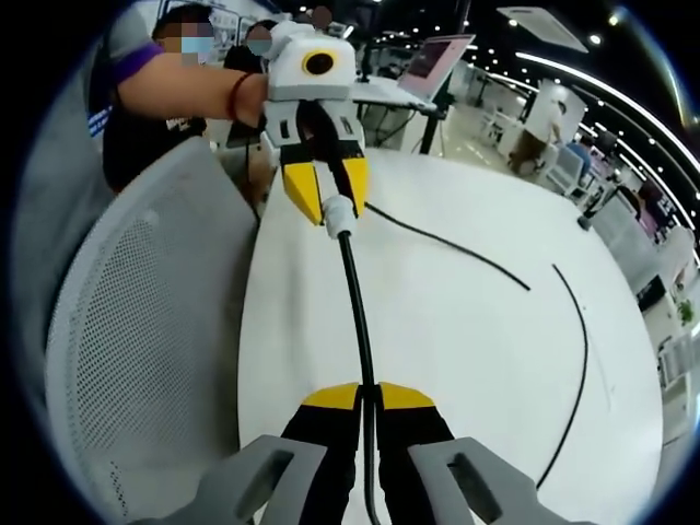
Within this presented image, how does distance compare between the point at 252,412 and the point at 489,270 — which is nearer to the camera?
the point at 252,412

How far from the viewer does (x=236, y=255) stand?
0.911 feet

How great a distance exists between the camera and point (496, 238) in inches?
15.02

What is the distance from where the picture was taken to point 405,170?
48.3 centimetres

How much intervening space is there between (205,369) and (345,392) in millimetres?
176

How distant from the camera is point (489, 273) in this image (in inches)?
12.67

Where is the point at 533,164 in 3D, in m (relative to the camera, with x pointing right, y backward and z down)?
(2.658, -2.535, -1.664)

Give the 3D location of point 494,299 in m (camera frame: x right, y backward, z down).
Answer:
(0.194, -0.293, 0.038)

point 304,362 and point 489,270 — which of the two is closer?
point 304,362

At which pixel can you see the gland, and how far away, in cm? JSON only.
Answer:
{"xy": [336, 216], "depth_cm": 14.2}

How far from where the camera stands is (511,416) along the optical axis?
7.52 inches

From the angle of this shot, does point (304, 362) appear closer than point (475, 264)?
Yes

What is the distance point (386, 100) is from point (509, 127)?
410.4 centimetres

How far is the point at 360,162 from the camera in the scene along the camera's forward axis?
0.564 ft

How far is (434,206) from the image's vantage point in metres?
0.409

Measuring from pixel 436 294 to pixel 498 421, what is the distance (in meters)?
0.180

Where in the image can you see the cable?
(357, 306)

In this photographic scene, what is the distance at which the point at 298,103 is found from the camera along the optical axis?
161 mm

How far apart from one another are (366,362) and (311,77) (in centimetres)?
22.6
